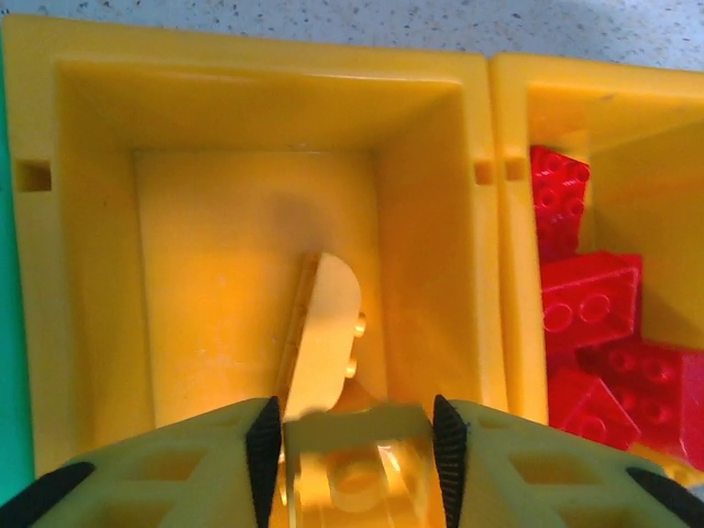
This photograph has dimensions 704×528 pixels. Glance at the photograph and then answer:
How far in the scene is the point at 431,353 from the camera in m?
0.148

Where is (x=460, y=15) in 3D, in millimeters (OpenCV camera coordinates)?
(53, -120, 207)

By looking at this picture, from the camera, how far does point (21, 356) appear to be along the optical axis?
0.091 metres

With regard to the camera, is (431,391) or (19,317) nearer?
(19,317)

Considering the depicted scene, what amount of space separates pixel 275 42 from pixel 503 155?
6.9 cm

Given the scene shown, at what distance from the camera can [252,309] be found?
177mm

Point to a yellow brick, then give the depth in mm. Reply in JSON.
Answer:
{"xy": [352, 473], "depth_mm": 90}

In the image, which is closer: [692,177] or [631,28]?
[692,177]

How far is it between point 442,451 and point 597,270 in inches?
4.68

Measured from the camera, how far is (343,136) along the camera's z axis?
16.7 centimetres

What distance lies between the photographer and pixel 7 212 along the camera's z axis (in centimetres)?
9.0

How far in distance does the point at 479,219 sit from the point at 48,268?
10.7 cm

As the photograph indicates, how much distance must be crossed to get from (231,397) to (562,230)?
16.3 cm

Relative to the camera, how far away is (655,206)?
191 millimetres

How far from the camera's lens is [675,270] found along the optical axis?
0.599ft

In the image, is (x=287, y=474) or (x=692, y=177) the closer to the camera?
(x=287, y=474)

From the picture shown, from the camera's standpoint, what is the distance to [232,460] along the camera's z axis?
0.208 feet

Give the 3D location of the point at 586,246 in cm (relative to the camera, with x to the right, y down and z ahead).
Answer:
(12.2, -0.9, 22.2)
